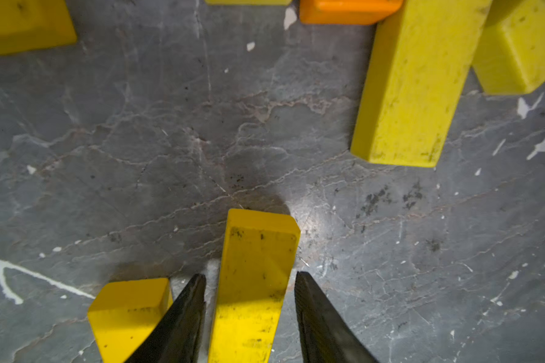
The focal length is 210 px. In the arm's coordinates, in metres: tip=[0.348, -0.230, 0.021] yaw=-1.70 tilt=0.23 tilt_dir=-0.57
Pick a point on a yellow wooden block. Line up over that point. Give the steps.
Yellow wooden block: pixel (128, 308)
Where the gripper would land: (250, 287)
Error right in the picture ≈ -0.052 m
Error up in the picture ≈ 0.001 m
Picture right, in the arm's axes = (cos(yaw), sin(yaw)) = (cos(-1.70), sin(-1.70)) = (-0.129, -0.992)
Picture up, in the arm's axes = (-sin(yaw), cos(yaw)) = (0.992, -0.129)
Move = error right × picture right + error up × picture up = -0.052 × (-0.129, -0.992) + 0.001 × (0.992, -0.129) = (0.008, 0.051) m
Goal = tip + move = (0.348, -0.230) + (0.008, 0.051) = (0.356, -0.179) m
Distance to move = √(0.008² + 0.051²) = 0.052 m
Already lined up (within 0.02 m)? 0.052 ≥ 0.02, so no
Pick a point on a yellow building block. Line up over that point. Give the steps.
Yellow building block: pixel (26, 27)
Where the gripper would land: (250, 287)
Error right in the picture ≈ -0.062 m
Error up in the picture ≈ 0.095 m
Picture right, in the arm's axes = (cos(yaw), sin(yaw)) = (cos(-1.70), sin(-1.70)) = (-0.129, -0.992)
Picture up, in the arm's axes = (-sin(yaw), cos(yaw)) = (0.992, -0.129)
Move = error right × picture right + error up × picture up = -0.062 × (-0.129, -0.992) + 0.095 × (0.992, -0.129) = (0.102, 0.049) m
Goal = tip + move = (0.348, -0.230) + (0.102, 0.049) = (0.450, -0.181) m
Distance to move = √(0.102² + 0.049²) = 0.113 m
Already lined up (within 0.02 m)? 0.113 ≥ 0.02, so no
